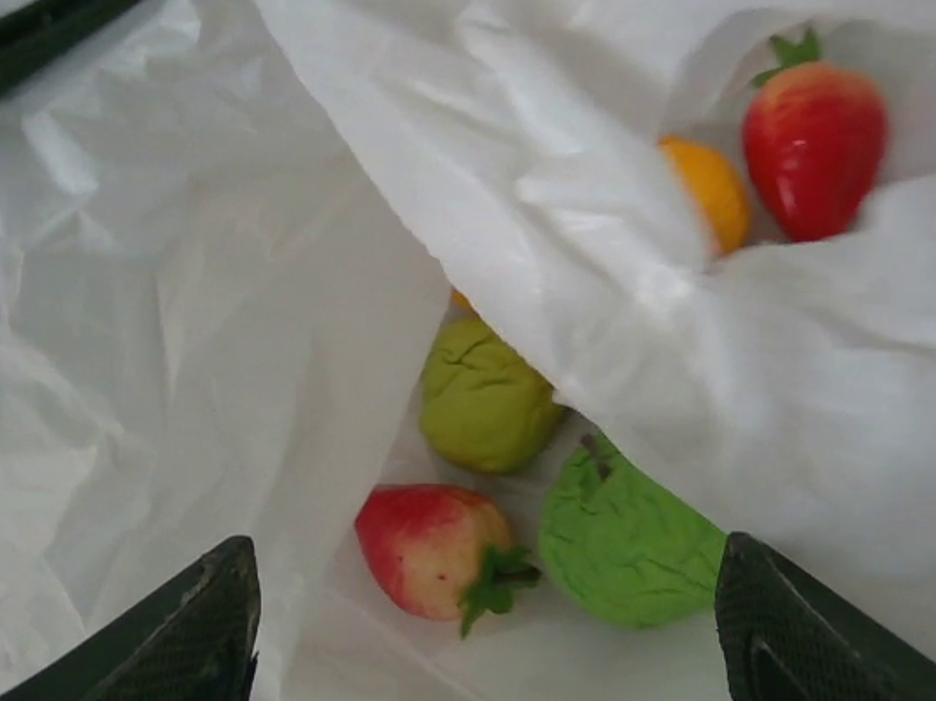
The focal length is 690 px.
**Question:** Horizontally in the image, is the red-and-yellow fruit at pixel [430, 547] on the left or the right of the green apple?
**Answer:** left

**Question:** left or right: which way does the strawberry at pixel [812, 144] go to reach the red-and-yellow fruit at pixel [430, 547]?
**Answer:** left

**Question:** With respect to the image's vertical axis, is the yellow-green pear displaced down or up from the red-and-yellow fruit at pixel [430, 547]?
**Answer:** up

